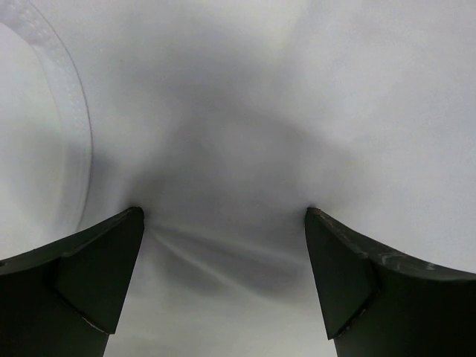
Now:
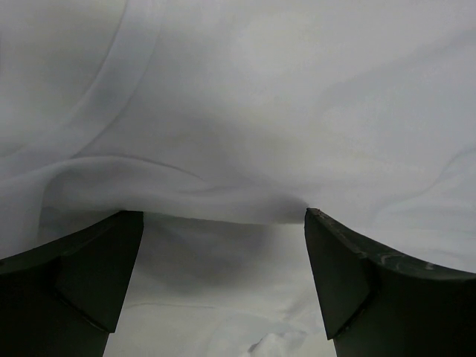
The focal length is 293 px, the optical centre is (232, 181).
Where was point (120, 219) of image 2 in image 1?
on the gripper
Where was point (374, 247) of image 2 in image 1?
on the gripper
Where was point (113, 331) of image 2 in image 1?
on the gripper
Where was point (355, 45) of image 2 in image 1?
out of view
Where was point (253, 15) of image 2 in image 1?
out of view
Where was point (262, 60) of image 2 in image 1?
out of view
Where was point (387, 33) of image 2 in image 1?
out of view
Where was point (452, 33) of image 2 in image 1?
out of view
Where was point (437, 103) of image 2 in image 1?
out of view
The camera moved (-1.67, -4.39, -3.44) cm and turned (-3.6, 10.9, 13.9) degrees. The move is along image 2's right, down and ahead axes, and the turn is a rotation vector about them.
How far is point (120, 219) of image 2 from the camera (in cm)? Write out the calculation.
Same point in image 1: it moves with the camera, so can't triangulate
Depth ≈ 12.4 cm
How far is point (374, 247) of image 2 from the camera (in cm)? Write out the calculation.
Same point in image 1: it moves with the camera, so can't triangulate
Depth ≈ 9.2 cm
